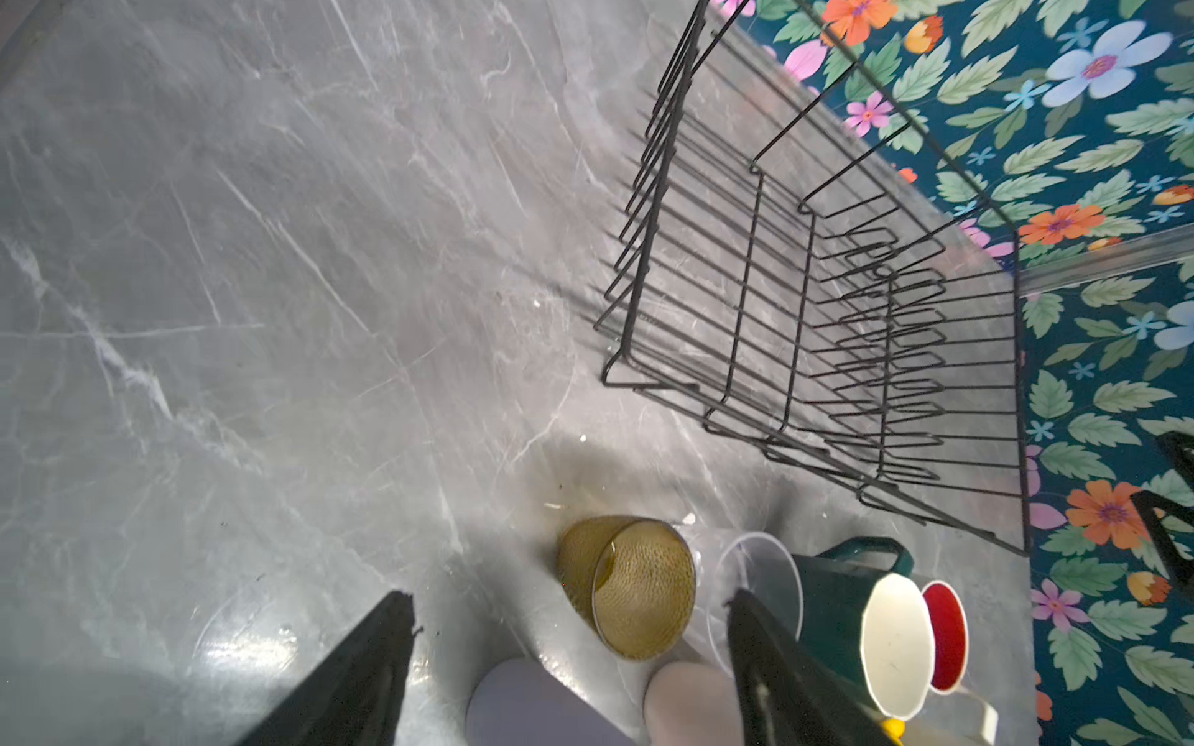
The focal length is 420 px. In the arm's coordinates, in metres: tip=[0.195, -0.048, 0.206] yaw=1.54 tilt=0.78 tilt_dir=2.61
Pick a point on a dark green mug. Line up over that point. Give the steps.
Dark green mug: at (868, 628)
Where the gripper would land: (437, 523)
Gap right in the picture ≈ 0.259 m
Gap up in the picture ≈ -0.066 m
Picture right, in the arm's axes = (cos(yaw), sin(yaw)) = (cos(1.54), sin(1.54)) = (0.031, 1.000)
Picture up, in the arm's axes = (-sin(yaw), cos(yaw)) = (-1.000, 0.031)
Move = gap right * picture right + gap up * picture up = 0.259 * (0.031, 1.000) + (-0.066) * (-1.000, 0.031) = (0.074, 0.257) m
New position = tip + move = (0.195, -0.048) + (0.074, 0.257) = (0.269, 0.209) m
Distance to move = sqrt(0.074^2 + 0.257^2) = 0.267 m
Lined up to begin with (within 0.02 m)? 0.267 >= 0.02, so no
